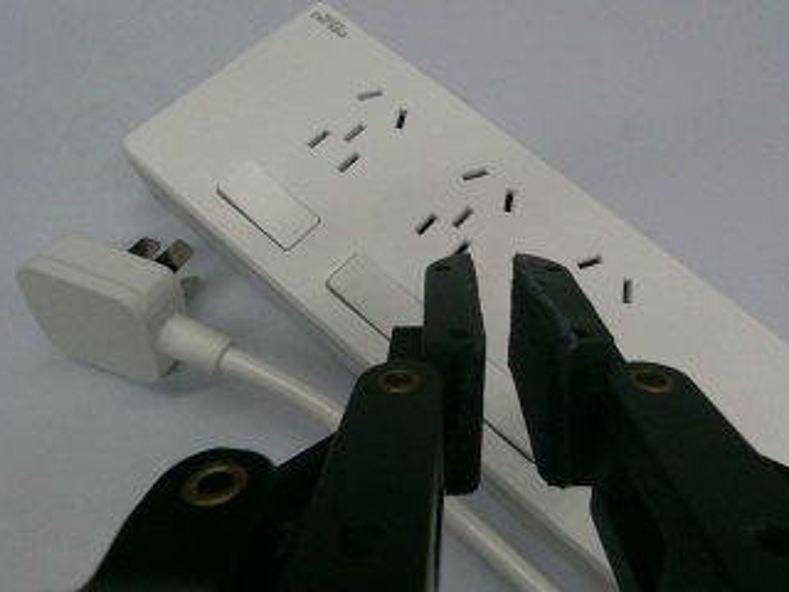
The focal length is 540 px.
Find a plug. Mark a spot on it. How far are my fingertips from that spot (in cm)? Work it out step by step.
Where the fingertips would meet: at (504, 305), depth ≈ 11.2 cm
Plug: at (104, 292), depth ≈ 12.9 cm
Ahead = object depth − fingertip depth = 12.9 − 11.2 = 1.7 cm
Right of the fingertips ≈ -9.5 cm
Down from the fingertips ≈ -0.3 cm
Distance = √(ahead² + right² + down²) = √(1.7² + (-9.5)² + (-0.3)²) = 9.7 cm
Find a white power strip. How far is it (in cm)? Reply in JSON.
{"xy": [341, 176], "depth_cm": 16.0}
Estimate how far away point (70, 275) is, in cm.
12.9
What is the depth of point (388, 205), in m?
0.158
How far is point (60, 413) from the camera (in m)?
0.152
